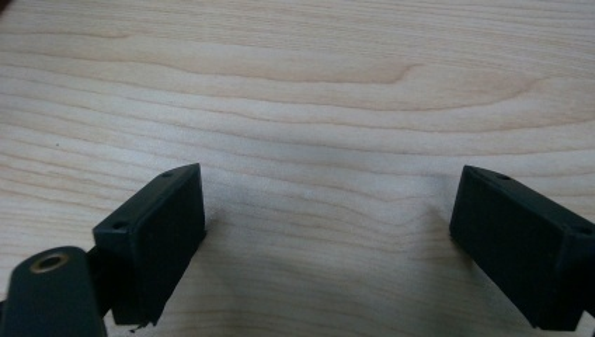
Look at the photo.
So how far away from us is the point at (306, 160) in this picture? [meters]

0.112 meters.

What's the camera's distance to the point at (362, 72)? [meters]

0.132 meters.

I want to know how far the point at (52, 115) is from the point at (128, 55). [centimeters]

4.1 centimeters.

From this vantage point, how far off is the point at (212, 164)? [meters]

0.112 meters.

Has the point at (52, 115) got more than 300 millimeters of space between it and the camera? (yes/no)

No.

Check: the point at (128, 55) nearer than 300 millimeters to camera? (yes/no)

Yes.

